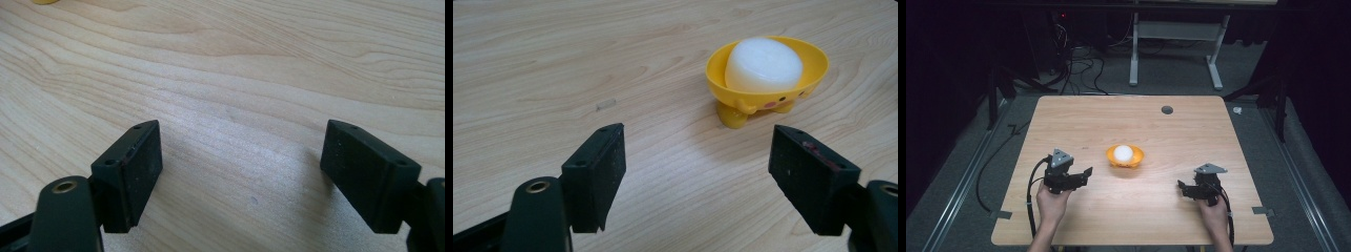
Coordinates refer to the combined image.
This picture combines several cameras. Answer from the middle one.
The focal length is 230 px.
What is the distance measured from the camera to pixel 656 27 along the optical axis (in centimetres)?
32.6

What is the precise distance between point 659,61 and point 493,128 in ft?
0.611

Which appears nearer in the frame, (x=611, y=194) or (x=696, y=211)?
(x=611, y=194)

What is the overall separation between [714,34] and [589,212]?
0.312 m

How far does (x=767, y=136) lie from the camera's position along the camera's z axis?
0.229 metres

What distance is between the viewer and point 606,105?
237 mm

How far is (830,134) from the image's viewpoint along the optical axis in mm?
236

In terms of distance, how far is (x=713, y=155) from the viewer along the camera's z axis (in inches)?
8.38

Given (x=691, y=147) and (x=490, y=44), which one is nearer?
(x=691, y=147)

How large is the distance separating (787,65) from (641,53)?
0.571ft

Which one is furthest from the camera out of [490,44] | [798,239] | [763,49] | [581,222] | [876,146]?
[490,44]

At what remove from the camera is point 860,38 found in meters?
0.347

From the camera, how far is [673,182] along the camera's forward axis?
0.641ft

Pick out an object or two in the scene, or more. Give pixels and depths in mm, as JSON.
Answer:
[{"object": "bowl", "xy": [732, 98], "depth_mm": 191}]

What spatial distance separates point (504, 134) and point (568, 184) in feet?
0.625

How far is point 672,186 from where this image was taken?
19.3 cm

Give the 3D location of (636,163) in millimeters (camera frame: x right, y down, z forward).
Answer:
(-35, 33, 202)

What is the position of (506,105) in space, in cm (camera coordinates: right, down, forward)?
(-17.0, -2.1, 22.8)
